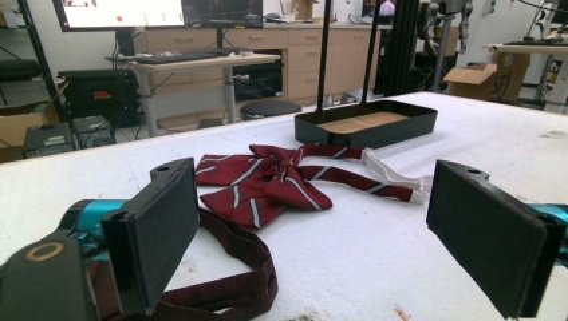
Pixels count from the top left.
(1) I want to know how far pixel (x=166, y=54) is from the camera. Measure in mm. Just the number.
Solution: 1641
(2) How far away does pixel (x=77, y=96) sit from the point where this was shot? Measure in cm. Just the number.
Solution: 229.6
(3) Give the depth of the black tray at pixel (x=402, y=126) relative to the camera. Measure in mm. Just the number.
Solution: 374
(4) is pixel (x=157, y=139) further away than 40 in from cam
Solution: No
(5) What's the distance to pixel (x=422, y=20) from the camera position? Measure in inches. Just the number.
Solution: 131.1
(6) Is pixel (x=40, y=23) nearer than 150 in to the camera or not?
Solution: Yes
